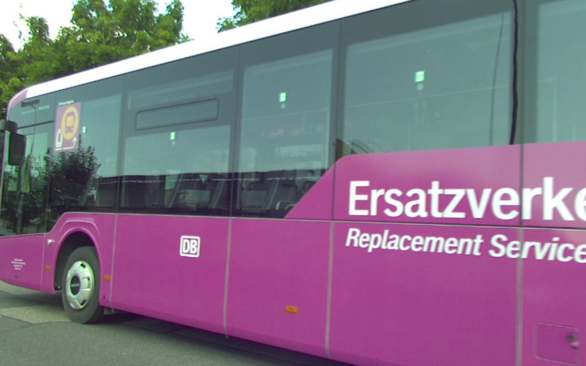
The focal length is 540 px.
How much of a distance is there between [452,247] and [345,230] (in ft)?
2.87

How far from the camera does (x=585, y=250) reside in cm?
328

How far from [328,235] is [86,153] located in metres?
4.69

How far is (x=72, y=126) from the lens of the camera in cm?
710

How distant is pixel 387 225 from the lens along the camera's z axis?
4084 millimetres

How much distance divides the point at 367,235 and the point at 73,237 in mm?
4597

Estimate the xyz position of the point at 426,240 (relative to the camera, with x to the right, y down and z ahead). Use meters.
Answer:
(0.94, 0.39, 3.86)

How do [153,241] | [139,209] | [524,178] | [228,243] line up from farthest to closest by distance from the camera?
[139,209] → [153,241] → [228,243] → [524,178]

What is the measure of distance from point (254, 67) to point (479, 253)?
2.75 metres

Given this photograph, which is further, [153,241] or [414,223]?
[153,241]

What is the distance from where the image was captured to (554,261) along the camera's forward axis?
336 centimetres

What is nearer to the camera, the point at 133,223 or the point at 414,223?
the point at 414,223

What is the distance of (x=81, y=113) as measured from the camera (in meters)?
7.08

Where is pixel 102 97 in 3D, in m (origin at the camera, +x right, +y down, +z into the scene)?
(-2.45, -1.07, 6.88)

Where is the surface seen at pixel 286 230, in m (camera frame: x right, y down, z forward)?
(-0.07, 0.40, 4.68)

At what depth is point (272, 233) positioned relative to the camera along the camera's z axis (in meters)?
4.79

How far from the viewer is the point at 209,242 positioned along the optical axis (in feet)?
17.2

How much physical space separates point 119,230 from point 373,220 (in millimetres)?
3324

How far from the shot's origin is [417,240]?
12.9ft

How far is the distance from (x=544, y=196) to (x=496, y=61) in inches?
103

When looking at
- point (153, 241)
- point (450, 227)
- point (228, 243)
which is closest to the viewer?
point (450, 227)

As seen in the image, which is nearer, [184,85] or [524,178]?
[524,178]

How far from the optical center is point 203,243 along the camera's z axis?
5295mm
